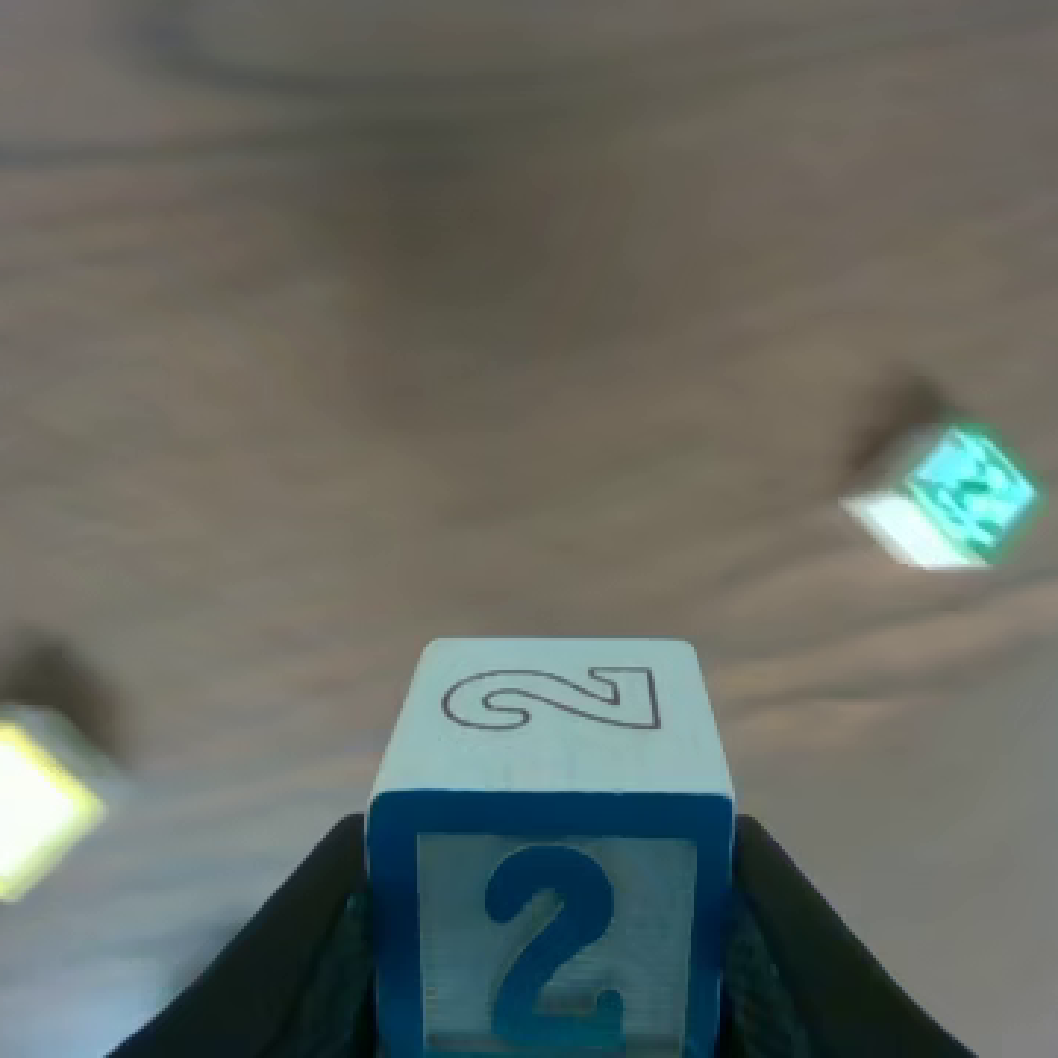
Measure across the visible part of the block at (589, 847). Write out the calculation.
True size ~ 2.8 cm
Endpoints: (368, 847), (730, 847)
Size in pixels = 730 - 368 = 362 px
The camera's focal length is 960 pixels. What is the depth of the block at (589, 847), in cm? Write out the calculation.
Depth = focal length * true size / size in pixels = 960 * 2.8 / 362 = 7.4 cm
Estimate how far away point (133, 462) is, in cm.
24.9
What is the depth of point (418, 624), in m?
0.259
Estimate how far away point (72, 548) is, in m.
0.245
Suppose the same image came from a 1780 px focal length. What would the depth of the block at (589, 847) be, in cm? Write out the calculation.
Depth = focal length * true size / size in pixels = 1780 * 2.8 / 362 = 13.8 cm
